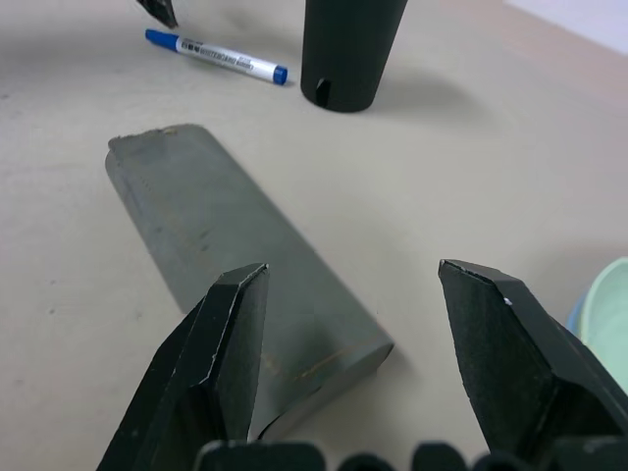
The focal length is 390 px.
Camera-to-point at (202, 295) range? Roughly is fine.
About 0.13 m
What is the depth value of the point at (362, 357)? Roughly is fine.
About 0.12 m
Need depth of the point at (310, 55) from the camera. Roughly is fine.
About 0.26 m
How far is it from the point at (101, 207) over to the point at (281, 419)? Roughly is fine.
About 0.14 m
